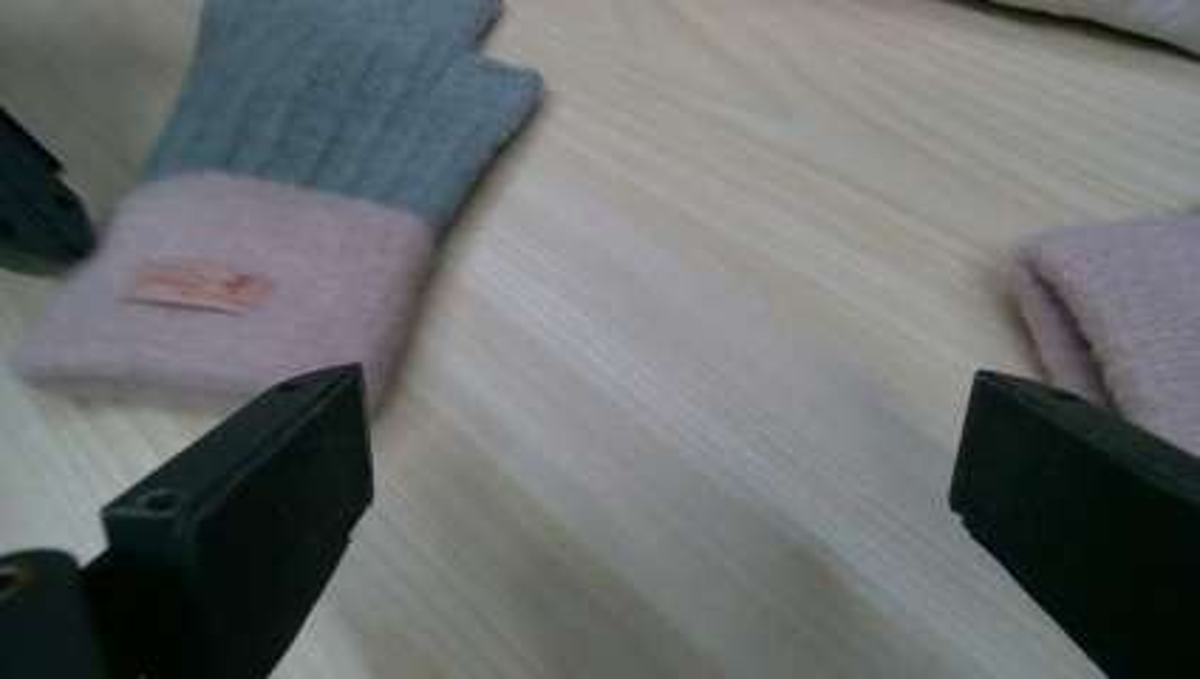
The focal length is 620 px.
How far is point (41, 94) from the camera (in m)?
0.19
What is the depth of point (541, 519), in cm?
12.6
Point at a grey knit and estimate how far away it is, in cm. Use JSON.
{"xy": [343, 100], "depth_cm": 16.6}
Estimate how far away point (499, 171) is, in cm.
17.2
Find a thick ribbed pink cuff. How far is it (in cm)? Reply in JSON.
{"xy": [247, 287], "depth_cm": 13.2}
